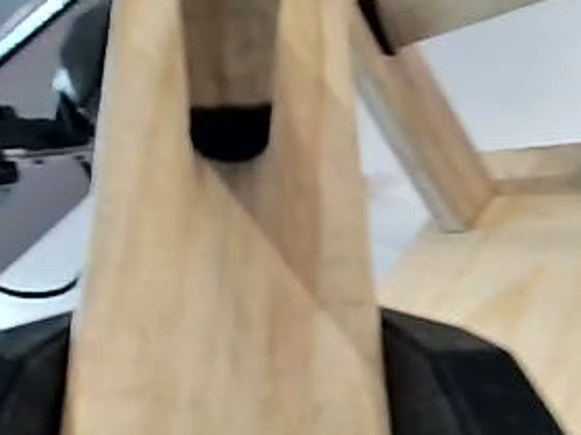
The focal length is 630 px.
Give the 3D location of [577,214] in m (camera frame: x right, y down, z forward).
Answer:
(0.129, 0.000, 0.311)

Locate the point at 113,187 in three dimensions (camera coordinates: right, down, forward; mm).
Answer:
(-26, -4, 90)

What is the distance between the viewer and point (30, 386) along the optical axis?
6.8cm

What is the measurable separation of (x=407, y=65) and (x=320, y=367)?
263mm

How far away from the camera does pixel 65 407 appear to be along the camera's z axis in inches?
2.91

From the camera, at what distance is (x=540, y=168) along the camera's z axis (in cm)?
35.5

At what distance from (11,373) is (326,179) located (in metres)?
0.05

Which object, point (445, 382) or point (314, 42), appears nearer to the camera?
point (445, 382)

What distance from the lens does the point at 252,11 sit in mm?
76

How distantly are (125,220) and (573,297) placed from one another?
9.19 inches

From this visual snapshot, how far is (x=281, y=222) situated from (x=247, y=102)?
0.02 meters

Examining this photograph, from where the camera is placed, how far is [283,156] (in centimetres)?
9.6

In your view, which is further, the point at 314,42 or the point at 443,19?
the point at 443,19

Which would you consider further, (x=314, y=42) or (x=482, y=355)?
(x=314, y=42)

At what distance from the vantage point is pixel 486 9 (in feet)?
0.91

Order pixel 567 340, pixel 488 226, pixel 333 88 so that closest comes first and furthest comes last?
pixel 333 88
pixel 567 340
pixel 488 226

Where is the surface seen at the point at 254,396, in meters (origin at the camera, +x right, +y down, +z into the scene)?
(-0.004, 0.022, 0.077)

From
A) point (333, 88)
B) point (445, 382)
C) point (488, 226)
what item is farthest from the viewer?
point (488, 226)

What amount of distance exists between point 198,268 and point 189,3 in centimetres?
3.3

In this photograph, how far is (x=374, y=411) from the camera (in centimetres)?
7.7

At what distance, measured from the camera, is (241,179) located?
9.3 centimetres

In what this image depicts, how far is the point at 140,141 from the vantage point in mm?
94

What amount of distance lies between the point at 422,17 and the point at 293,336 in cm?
24.1
